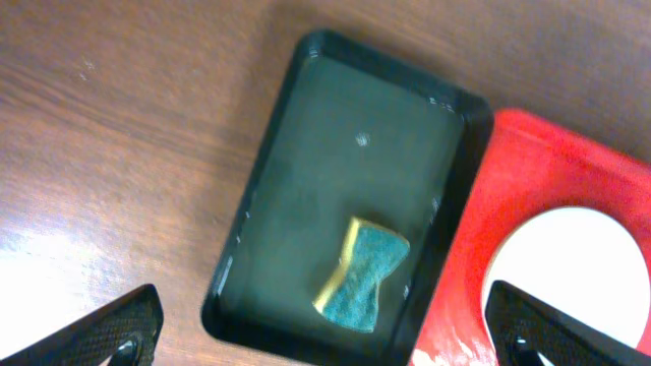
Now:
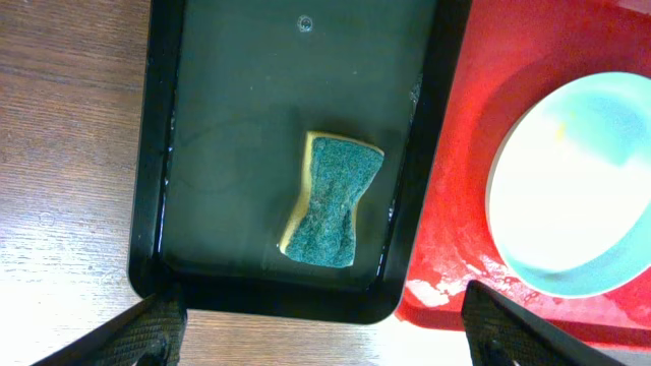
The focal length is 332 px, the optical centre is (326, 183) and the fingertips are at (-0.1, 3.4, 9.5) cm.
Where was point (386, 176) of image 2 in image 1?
[407, 262]
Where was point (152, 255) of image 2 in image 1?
[215, 295]
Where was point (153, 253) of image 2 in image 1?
[215, 293]
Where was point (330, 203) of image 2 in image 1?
[364, 276]
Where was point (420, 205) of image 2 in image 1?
[433, 288]
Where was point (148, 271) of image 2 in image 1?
[211, 309]
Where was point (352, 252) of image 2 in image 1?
[374, 319]
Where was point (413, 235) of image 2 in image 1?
[425, 309]
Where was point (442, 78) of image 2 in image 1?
[461, 196]
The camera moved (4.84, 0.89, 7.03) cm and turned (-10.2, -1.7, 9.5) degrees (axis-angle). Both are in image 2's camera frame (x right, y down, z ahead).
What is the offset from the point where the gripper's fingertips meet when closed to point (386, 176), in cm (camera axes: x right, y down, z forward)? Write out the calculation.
In image 1: (407, 262)
Lens distortion: small
Without the rotation = (407, 262) rotated by (10.2, 1.7, -9.5) degrees = (423, 187)
Disparity in x = 423 - 386 = 37 px
Pixels from centre = 423 - 326 = 97 px
Depth = (focal length * move right - pixels from centre * move ahead) / disparity = (332 * 4.84 - 97 * 7.03) / 37 = (1606.88 - 681.91) / 37 = 924.97 / 37 = 25.0 cm
Right of the camera = (x - centre x) * depth / focal length = (386 - 326) * 25.0 / 332 = 4.5 cm
Down from the camera = (y - centre y) * depth / focal length = (176 - 183) * 25.0 / 332 = -0.5 cm
Offset = (right, down, depth) - fingertips = (4.5, -0.5, 25.0) - (-0.1, 3.4, 9.5) = (4.6, -3.9, 15.5) cm
Between the fingers? no
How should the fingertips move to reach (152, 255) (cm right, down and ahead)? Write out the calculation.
In image 1: (215, 295)
Lens distortion: small
Without the rotation = (215, 295) rotated by (10.2, 1.7, -9.5) degrees = (245, 247)
Disparity in x = 245 - 152 = 93 px
Pixels from centre = 245 - 326 = -81 px
Depth = (focal length * move right - pixels from centre * move ahead) / disparity = (332 * 4.84 - (-81) * 7.03) / 93 = (1606.88 - (-569.43)) / 93 = 2176.31 / 93 = 23.4 cm
Right of the camera = (x - centre x) * depth / focal length = (152 - 326) * 23.4 / 332 = -12.3 cm
Down from the camera = (y - centre y) * depth / focal length = (255 - 183) * 23.4 / 332 = 5.1 cm
Offset = (right, down, depth) - fingertips = (-12.3, 5.1, 23.4) - (-0.1, 3.4, 9.5) = (-12.2, 1.7, 13.9) cm
Between the fingers? no
